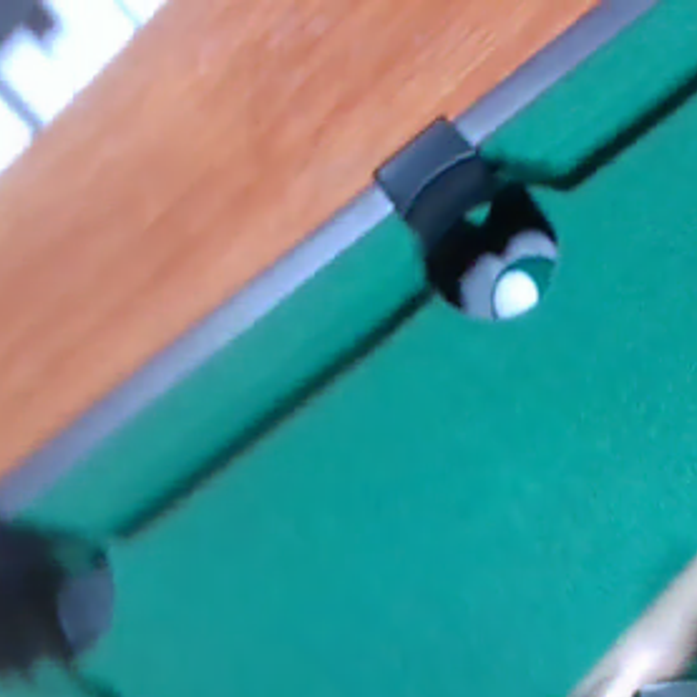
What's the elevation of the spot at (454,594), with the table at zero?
It's 2.1 inches up.
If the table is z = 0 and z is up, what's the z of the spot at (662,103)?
It's 2.2 inches up.
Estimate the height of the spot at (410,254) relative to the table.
It's 2.5 inches up.
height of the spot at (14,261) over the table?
It's 0.0 inches up.
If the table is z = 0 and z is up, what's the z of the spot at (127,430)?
Its height is 2.7 inches.
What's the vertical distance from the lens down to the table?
It's 13.6 inches up.
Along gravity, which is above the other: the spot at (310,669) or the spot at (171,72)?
The spot at (310,669) is higher.
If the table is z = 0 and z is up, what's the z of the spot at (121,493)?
Its height is 2.3 inches.
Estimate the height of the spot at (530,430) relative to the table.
It's 2.1 inches up.
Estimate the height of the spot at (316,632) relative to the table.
Its height is 2.1 inches.
